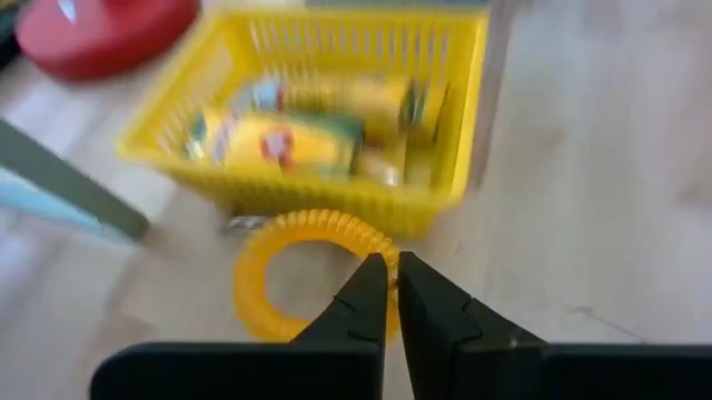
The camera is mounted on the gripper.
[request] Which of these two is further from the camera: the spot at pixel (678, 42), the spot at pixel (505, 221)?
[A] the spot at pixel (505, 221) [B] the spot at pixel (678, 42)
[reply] B
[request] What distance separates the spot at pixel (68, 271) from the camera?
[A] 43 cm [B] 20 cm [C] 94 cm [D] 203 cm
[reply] B
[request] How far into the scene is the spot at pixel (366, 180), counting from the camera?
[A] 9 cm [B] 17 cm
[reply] B
